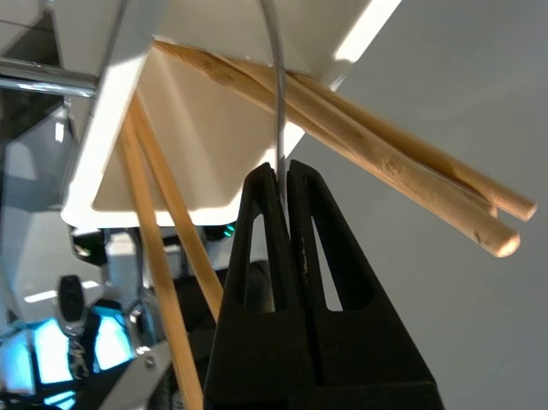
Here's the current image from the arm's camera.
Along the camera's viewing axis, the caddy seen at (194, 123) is 8.6 inches out.
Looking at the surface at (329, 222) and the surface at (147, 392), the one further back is the surface at (147, 392).
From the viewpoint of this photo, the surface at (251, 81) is 6.4 inches away.
